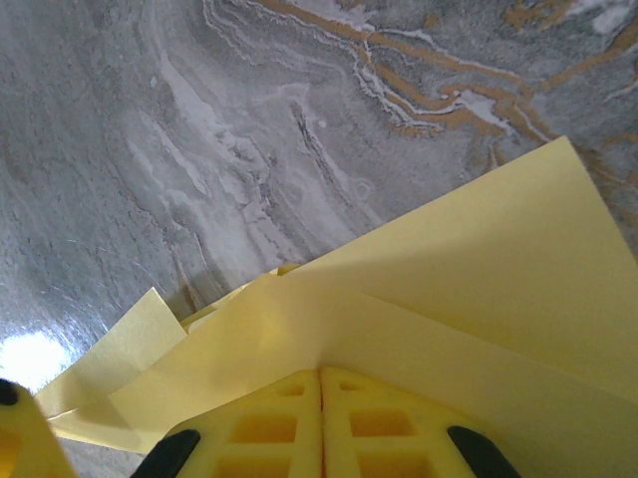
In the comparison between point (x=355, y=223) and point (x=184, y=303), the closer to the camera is point (x=355, y=223).
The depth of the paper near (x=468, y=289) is 3 inches.
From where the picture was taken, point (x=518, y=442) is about 3 inches away.
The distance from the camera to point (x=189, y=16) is 4 inches.
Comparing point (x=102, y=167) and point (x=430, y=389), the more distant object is point (x=102, y=167).
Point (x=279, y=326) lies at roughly 4 inches from the camera.
